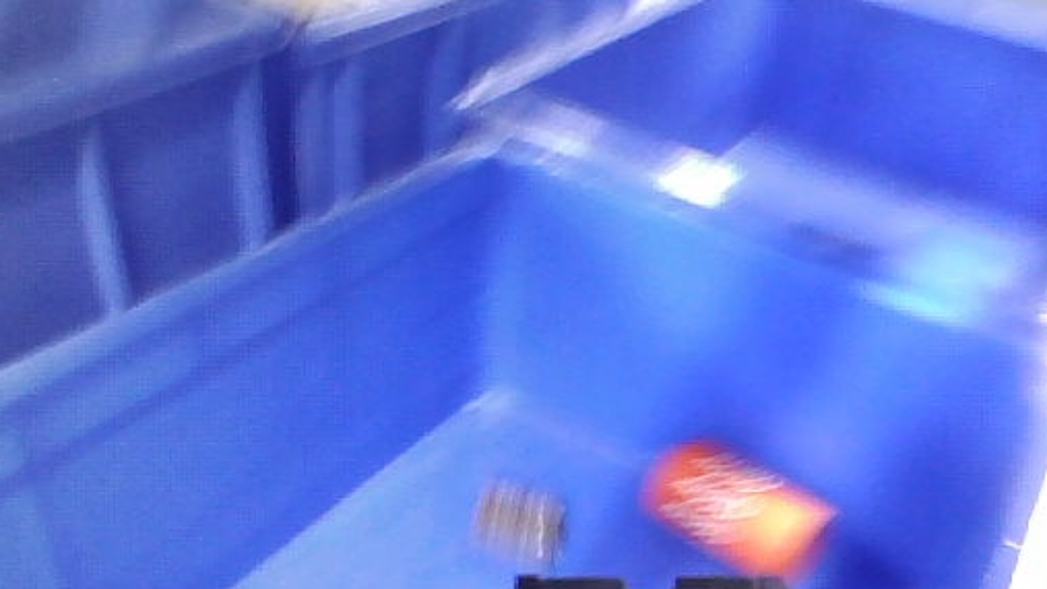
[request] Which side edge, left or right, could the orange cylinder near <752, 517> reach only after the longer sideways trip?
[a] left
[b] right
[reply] a
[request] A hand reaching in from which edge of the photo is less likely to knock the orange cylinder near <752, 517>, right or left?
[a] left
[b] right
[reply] a
